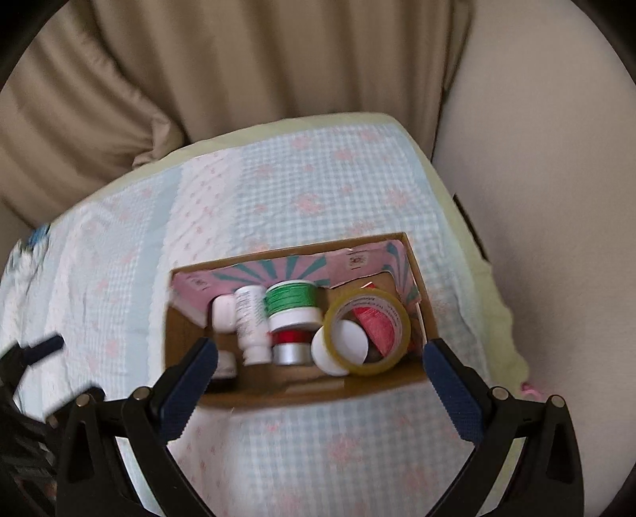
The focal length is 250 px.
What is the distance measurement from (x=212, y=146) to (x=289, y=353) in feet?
1.943

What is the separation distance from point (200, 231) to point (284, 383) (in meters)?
0.326

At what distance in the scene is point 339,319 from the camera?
0.957 ft

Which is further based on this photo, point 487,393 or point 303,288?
point 303,288

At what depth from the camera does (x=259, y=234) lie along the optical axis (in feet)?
1.359

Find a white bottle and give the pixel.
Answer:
(251, 318)

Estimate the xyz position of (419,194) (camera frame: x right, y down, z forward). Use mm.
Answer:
(190, -143, 415)

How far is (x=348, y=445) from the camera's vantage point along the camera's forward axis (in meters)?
0.256

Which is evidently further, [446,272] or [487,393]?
[446,272]

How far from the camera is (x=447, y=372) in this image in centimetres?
8.1

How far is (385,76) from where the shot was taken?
523 millimetres

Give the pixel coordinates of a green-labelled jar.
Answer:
(292,304)

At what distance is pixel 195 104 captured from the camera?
1.770 ft

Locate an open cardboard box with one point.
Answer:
[286, 388]

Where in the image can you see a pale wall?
(537,179)

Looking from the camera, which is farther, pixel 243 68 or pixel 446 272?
pixel 243 68

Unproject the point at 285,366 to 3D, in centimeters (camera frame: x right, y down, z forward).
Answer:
(-4.5, 13.0, 30.9)

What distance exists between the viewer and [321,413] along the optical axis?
282mm

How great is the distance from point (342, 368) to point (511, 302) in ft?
1.454

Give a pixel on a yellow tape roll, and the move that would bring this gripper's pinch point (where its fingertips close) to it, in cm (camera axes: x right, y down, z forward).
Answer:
(368, 331), offset (5.9, 3.8, 15.8)

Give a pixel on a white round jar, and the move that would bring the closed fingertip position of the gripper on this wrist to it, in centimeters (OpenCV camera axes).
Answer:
(340, 346), offset (2.4, 5.4, 15.0)

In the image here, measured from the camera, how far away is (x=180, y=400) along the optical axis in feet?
0.220

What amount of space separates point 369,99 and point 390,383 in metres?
0.775
